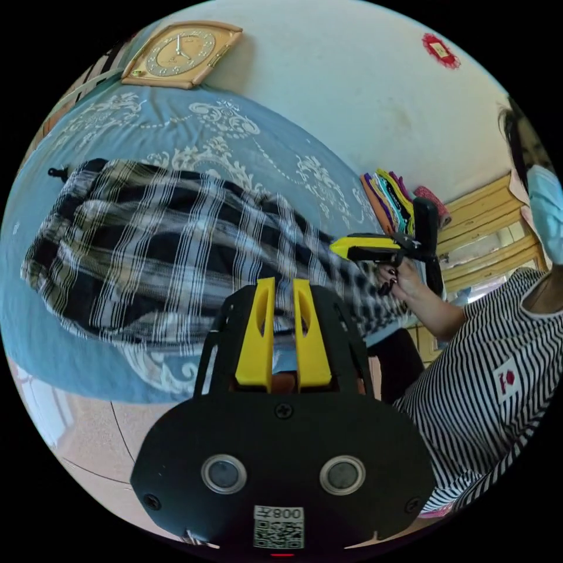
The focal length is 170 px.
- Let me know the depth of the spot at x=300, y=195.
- 464 mm.
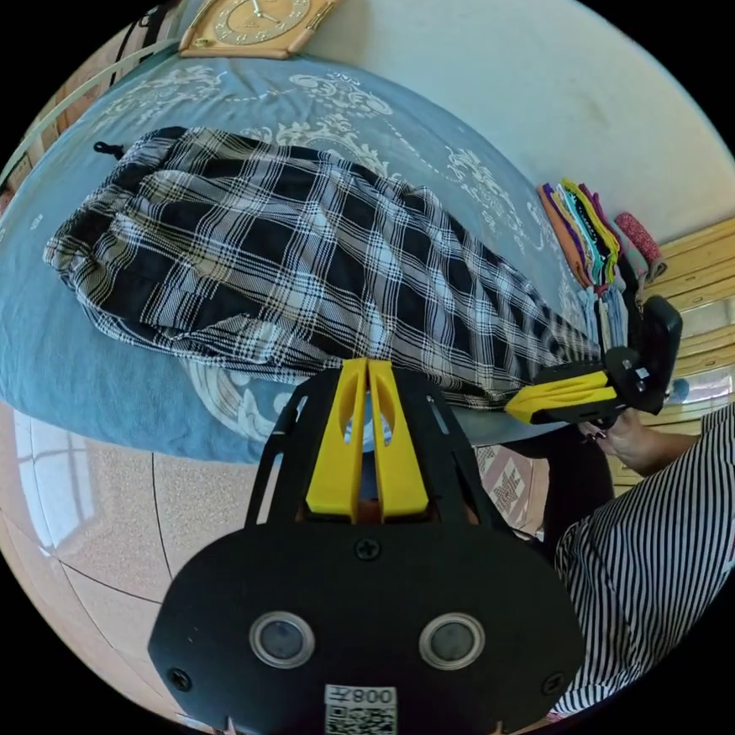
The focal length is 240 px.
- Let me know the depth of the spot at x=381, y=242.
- 272 mm.
